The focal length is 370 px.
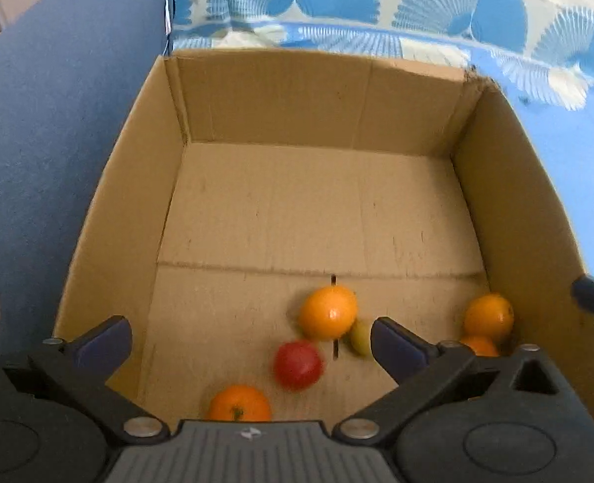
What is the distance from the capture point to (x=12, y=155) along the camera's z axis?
6.92 inches

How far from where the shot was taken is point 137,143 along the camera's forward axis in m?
0.225

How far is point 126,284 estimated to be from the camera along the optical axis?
0.213 meters

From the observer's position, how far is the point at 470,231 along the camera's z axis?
0.304 metres

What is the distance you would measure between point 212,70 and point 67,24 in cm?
17.5

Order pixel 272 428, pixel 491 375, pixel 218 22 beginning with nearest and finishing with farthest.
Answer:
pixel 272 428, pixel 491 375, pixel 218 22

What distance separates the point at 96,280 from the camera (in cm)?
17.4

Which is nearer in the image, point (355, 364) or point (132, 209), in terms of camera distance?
point (132, 209)

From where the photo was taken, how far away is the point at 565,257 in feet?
0.625

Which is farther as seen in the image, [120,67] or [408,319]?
[120,67]

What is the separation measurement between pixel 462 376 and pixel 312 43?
0.522 m

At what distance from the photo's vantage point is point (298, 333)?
0.254 metres

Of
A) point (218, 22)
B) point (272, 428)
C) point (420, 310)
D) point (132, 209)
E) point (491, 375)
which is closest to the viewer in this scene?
point (272, 428)

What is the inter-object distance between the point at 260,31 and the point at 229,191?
12.97 inches

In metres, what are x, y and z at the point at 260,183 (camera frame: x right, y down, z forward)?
(-0.031, -0.051, 0.317)

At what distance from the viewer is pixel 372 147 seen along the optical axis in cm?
34.2

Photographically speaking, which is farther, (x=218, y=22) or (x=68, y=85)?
(x=218, y=22)

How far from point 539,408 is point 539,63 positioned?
28.85 inches

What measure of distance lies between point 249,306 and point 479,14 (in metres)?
0.605

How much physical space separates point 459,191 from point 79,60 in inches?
14.48

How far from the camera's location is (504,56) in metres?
0.510

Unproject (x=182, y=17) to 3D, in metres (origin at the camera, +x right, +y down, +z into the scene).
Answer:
(-0.163, -0.335, 0.455)

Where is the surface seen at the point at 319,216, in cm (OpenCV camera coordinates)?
(1.9, -2.1, 30.5)
